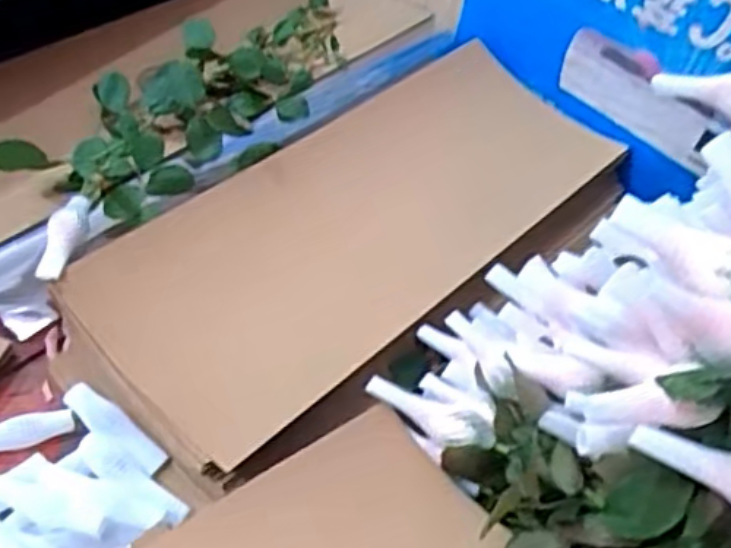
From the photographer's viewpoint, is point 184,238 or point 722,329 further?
point 184,238

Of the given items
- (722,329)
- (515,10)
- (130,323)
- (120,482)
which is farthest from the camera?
(515,10)

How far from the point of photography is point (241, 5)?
101.9cm

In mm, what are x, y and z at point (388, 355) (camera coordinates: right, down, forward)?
(18, 68, 679)

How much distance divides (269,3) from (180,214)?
0.448 m

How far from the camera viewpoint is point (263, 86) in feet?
2.744

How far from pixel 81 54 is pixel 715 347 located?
28.58 inches

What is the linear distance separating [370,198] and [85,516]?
0.409 meters

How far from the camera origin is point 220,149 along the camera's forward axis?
0.781m

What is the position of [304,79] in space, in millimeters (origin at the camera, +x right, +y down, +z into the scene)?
(-67, -209, 874)

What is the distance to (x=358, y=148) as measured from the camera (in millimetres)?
822

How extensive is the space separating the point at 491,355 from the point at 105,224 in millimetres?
377

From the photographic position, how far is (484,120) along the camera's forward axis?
879 mm

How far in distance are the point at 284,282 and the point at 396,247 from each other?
0.123 meters

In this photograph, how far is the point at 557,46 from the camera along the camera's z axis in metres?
0.899

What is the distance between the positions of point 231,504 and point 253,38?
0.558m

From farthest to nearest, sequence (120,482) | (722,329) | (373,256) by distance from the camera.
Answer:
(373,256) > (120,482) > (722,329)

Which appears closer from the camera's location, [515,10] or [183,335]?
[183,335]

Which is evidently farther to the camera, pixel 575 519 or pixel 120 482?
pixel 120 482

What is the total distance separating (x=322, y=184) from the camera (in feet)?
2.601

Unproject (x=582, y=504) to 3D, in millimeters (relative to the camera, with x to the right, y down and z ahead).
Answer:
(139, 149, 538)

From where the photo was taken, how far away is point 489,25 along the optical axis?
0.939 metres

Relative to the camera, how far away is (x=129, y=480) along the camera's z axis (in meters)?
0.598
